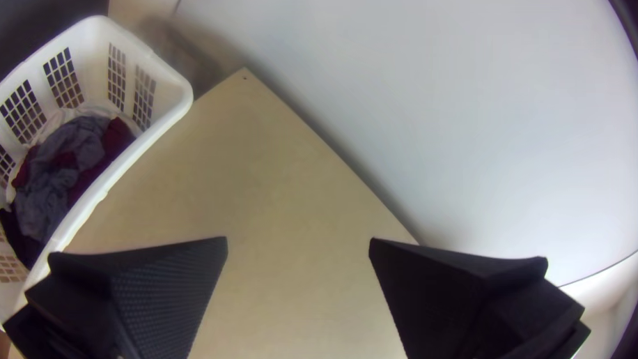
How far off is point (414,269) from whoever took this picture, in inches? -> 2.9 in
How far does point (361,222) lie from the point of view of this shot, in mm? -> 530 mm
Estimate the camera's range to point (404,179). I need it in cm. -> 65.6 cm
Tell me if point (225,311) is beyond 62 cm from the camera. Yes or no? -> no
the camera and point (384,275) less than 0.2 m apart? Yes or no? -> yes
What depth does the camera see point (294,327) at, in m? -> 0.350 m
